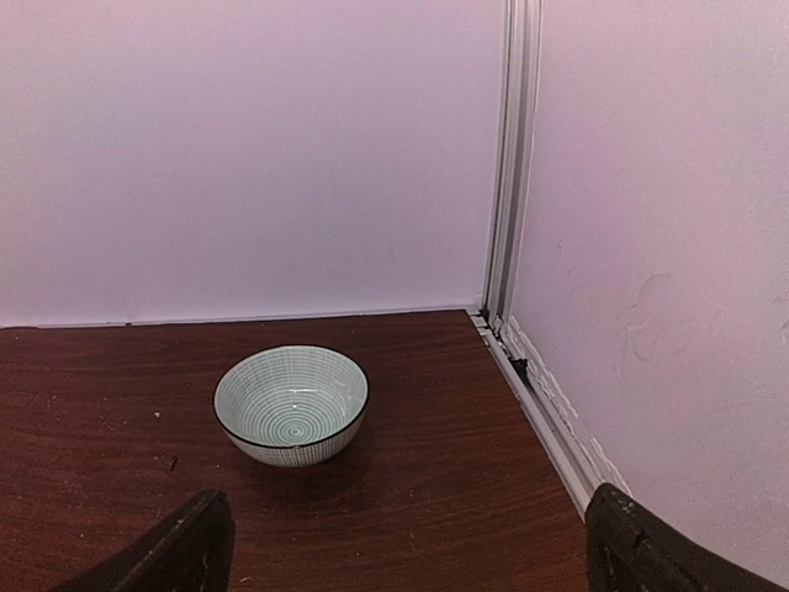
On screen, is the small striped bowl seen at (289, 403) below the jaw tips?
no
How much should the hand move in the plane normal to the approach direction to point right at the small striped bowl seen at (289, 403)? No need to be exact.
left: 9 cm, down: 12 cm
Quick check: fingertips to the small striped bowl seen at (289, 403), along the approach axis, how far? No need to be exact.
19 cm
